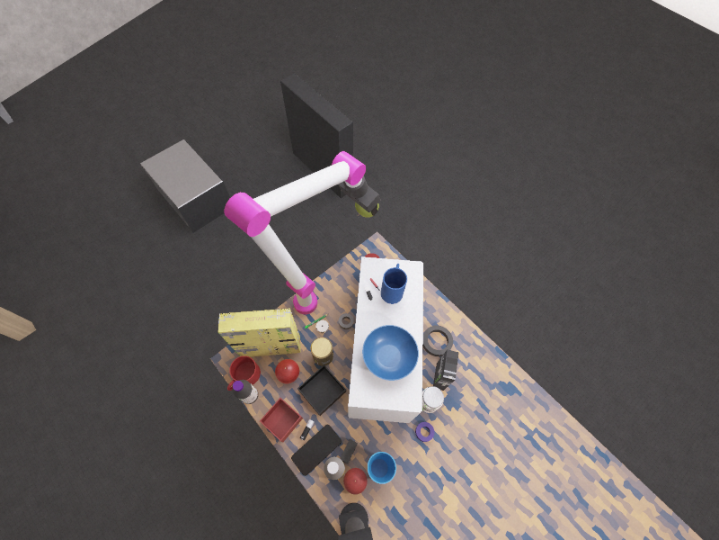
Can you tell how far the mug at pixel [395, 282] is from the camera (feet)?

roughly 4.3ft

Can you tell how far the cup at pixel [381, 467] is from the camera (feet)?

roughly 4.3ft

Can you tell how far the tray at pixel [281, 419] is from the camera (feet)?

roughly 4.5ft

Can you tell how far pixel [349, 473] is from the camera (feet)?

roughly 4.1ft

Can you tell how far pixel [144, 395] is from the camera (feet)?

roughly 6.9ft

